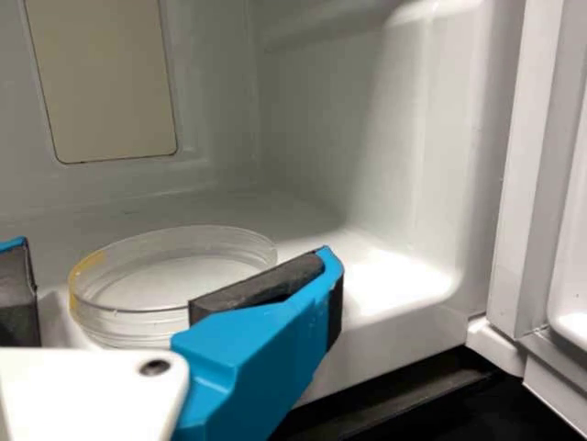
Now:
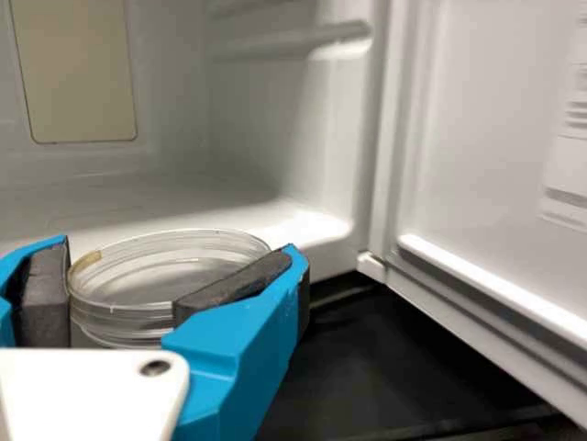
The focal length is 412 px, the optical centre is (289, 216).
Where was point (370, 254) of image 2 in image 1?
[486, 322]
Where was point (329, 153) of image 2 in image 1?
[420, 166]
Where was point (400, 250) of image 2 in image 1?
[552, 335]
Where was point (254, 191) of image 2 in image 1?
[312, 217]
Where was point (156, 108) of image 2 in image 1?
[199, 117]
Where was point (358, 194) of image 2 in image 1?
[469, 230]
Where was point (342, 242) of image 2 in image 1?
[442, 303]
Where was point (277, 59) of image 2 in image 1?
[341, 37]
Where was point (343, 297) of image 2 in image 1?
[446, 391]
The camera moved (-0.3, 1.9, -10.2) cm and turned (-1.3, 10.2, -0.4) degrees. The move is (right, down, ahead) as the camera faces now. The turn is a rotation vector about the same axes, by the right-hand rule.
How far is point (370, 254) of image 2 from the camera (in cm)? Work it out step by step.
Match in image 1: (486, 322)
Lens distortion: small
Without the rotation = (486, 322) rotated by (1.3, -10.2, 0.4) degrees = (401, 307)
Shift in y = 307 − 254 = 53 px
Pixels from centre = 307 − 216 = 91 px
Depth = (focal length × move down − pixels from centre × move ahead) / shift = (412 × 1.9 − 91 × (-10.2)) / 53 = (782.8 − (-928.2)) / 53 = 1711 / 53 = 32.3 cm
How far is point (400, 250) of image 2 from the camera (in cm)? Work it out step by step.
Match in image 1: (552, 335)
Lens distortion: small
Without the rotation = (552, 335) rotated by (1.3, -10.2, 0.4) degrees = (457, 316)
Shift in y = 316 − 250 = 66 px
Pixels from centre = 316 − 216 = 100 px
Depth = (focal length × move down − pixels from centre × move ahead) / shift = (412 × 1.9 − 100 × (-10.2)) / 66 = (782.8 − (-1020)) / 66 = 1802.8 / 66 = 27.3 cm
